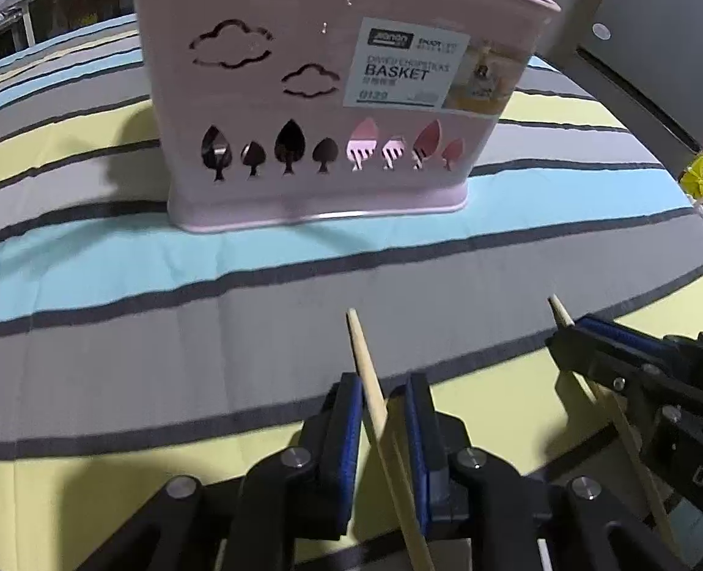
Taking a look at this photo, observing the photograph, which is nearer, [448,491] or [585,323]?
[448,491]

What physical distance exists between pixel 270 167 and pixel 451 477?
0.120 meters

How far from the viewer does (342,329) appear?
0.134 m

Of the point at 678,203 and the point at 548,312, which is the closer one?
the point at 548,312

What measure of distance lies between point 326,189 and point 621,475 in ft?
0.576

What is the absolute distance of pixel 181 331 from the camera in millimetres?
123

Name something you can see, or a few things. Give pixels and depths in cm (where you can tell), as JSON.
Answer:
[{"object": "pale chopstick", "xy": [371, 388], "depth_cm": 12.1}, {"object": "grey fridge", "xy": [686, 9]}, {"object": "basket", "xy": [324, 70], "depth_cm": 10.5}]

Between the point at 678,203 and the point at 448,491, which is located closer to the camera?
the point at 448,491

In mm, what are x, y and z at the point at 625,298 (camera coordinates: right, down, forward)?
(145, 7, 162)

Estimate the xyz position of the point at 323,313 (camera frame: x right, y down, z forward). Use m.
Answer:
(-0.010, 0.010, 0.136)

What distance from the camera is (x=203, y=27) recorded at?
8.2cm

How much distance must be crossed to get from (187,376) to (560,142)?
0.270 meters

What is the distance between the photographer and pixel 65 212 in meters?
0.140

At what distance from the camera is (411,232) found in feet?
0.532

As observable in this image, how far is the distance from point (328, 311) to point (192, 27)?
10.6 cm

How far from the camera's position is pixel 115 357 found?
4.48 inches

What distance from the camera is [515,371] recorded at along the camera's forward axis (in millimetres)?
134

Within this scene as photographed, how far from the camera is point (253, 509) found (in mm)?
63
